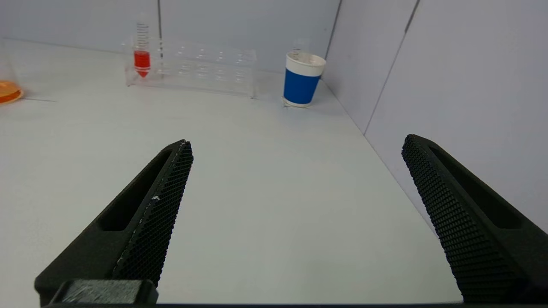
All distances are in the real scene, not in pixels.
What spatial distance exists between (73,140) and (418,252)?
435 mm

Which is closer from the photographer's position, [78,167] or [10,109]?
[78,167]

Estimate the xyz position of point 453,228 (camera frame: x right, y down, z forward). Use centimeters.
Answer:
(5.7, 2.3, 8.9)

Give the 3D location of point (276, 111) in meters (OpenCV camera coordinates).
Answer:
(0.001, -0.085, 0.521)

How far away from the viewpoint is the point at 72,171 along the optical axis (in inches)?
12.19

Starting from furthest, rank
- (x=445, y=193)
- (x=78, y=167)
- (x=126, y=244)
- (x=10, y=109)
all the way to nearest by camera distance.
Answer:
(x=10, y=109)
(x=78, y=167)
(x=445, y=193)
(x=126, y=244)

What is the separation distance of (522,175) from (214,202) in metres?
0.29

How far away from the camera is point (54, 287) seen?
61mm

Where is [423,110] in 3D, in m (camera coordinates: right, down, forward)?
(0.193, -0.062, 0.365)

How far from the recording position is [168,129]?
0.41m

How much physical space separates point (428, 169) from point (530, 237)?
3.7 centimetres

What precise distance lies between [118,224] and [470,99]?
0.34 metres

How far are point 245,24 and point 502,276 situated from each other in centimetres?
67.4

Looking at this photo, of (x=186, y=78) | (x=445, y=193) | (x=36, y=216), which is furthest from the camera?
(x=186, y=78)

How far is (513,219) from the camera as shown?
0.261 ft

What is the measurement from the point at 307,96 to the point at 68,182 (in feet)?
1.33

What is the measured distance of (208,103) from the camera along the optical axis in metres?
0.50

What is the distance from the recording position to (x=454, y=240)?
89 millimetres

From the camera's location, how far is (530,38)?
0.796 feet

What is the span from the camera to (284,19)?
2.112 feet

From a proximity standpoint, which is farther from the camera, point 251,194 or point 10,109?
point 10,109

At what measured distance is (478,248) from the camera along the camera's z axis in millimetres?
77

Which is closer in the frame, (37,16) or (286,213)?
(286,213)
